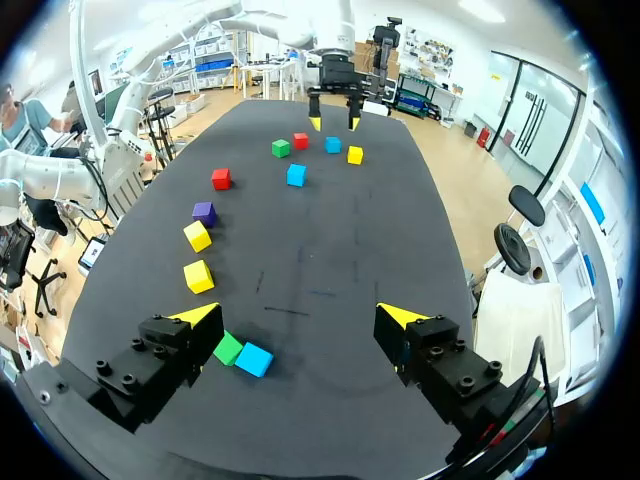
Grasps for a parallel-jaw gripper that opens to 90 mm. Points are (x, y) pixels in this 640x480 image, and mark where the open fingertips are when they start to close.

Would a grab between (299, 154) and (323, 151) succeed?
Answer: No

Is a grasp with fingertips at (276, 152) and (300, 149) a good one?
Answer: No

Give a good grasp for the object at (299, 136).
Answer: [[289, 144], [310, 144]]

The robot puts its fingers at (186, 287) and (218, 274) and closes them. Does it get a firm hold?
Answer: Yes

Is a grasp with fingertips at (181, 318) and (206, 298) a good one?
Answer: No

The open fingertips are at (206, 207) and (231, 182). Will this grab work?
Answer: No

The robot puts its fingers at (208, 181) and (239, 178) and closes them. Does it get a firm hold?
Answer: Yes

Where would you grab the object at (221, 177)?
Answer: [[210, 184], [235, 182]]

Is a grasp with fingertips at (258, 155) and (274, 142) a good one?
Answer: No

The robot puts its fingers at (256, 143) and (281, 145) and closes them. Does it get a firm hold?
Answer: No

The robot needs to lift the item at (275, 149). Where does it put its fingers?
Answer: [[267, 151], [293, 153]]

